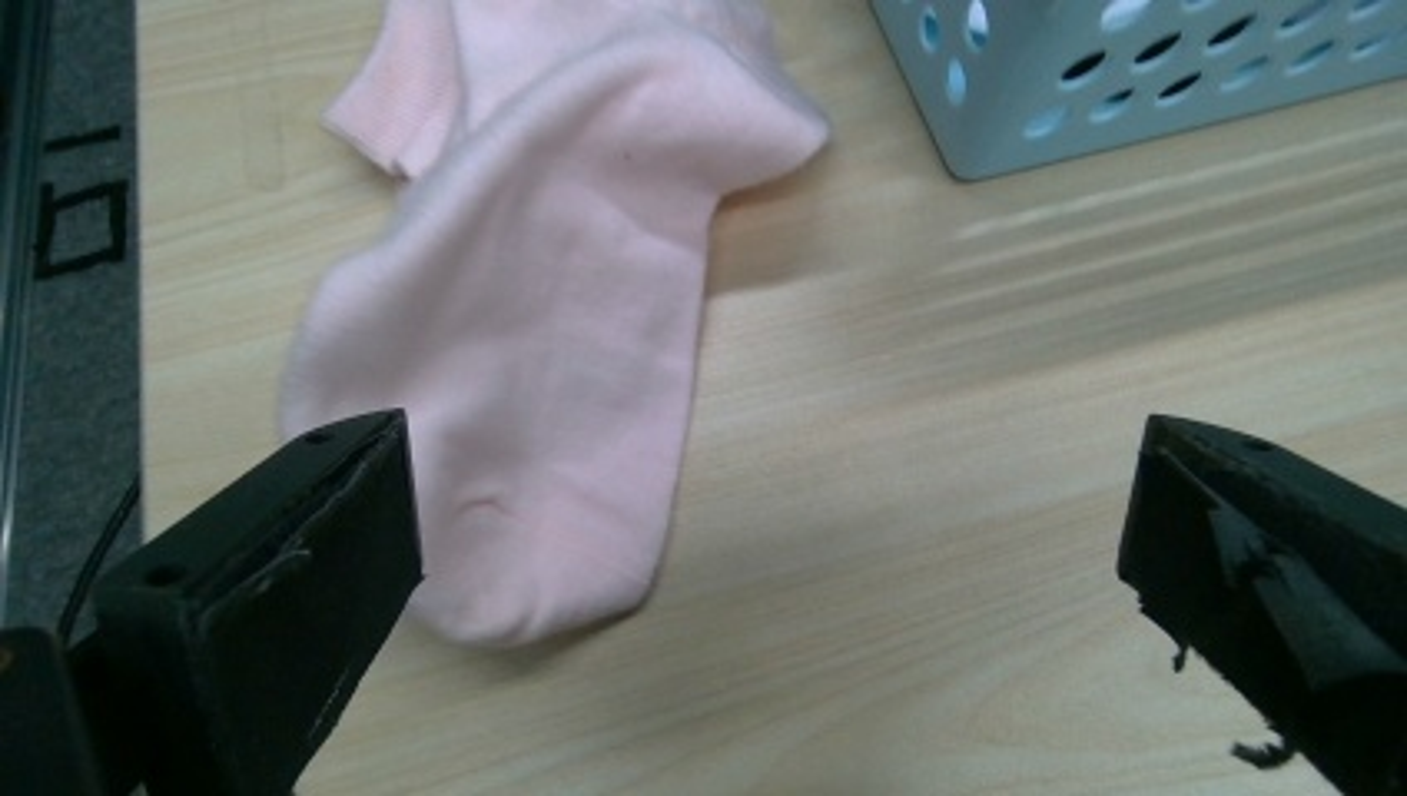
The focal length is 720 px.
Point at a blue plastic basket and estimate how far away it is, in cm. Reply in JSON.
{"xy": [1143, 81], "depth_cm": 14.8}
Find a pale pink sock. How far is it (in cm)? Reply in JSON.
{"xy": [535, 349], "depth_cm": 15.5}
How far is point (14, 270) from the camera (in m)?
0.89
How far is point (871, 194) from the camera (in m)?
0.17
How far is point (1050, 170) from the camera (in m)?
0.17
